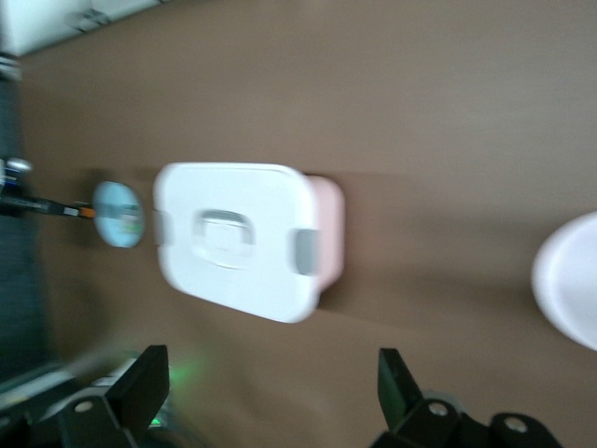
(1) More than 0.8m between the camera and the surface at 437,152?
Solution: no
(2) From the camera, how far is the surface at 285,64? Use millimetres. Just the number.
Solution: 651
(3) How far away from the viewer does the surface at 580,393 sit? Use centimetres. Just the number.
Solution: 47.9
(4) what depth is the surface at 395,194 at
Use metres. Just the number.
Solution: 0.578
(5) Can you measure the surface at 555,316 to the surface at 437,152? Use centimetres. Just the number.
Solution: 27.0
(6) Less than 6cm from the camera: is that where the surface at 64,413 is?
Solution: no
